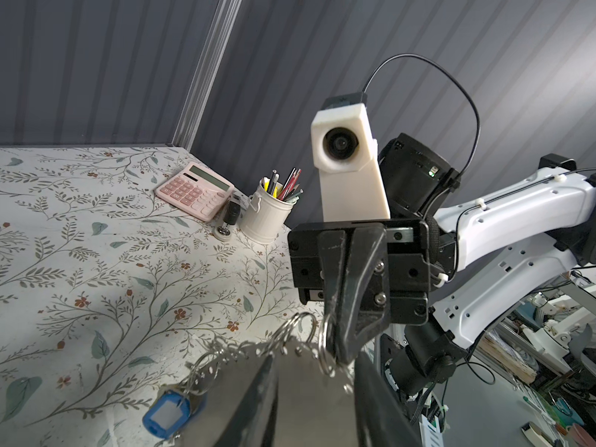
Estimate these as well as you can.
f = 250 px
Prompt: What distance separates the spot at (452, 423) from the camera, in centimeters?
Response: Looks like 45.2 centimeters.

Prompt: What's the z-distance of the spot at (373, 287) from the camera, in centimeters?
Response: It's 16.3 centimeters away.

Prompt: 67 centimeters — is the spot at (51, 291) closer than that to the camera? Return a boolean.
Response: true

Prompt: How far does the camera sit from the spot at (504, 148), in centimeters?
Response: 56.3 centimeters.

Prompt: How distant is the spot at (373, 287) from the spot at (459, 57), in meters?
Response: ~0.636 meters

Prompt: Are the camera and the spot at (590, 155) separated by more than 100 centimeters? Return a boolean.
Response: false

